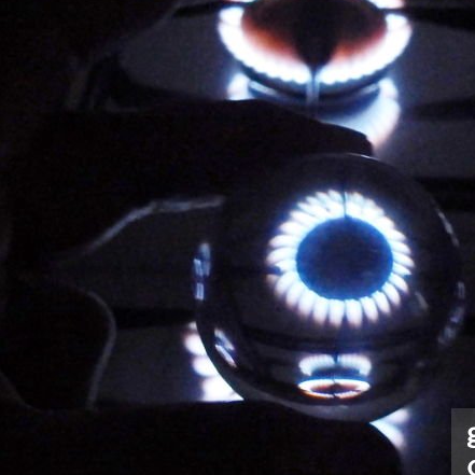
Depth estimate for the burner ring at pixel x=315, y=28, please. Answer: 572 mm
